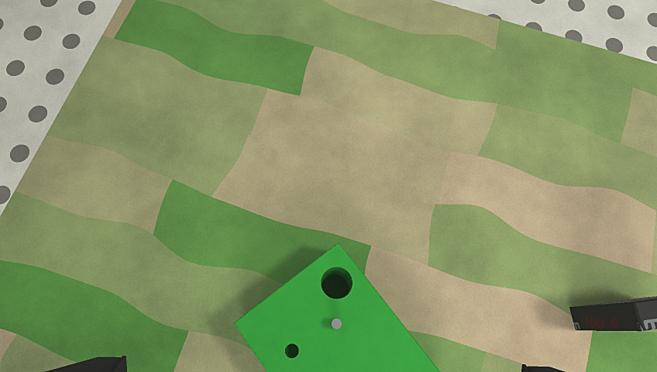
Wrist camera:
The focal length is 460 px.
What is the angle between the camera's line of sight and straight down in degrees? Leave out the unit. 17
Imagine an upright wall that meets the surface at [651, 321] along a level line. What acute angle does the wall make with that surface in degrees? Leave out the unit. 90
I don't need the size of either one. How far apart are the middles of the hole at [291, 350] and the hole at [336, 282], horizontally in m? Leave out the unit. 0.041
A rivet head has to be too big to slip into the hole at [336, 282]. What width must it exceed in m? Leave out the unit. 0.017
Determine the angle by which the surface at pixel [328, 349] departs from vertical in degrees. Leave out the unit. 90
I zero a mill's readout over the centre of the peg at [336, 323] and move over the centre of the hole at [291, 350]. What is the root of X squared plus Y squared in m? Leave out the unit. 0.026
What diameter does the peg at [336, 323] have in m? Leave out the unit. 0.005
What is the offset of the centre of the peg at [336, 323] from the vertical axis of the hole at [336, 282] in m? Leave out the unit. 0.021
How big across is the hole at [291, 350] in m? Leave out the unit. 0.007
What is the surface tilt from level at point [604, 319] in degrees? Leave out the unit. 90
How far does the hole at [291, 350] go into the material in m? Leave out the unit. 0.011
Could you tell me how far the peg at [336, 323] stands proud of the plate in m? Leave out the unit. 0.009
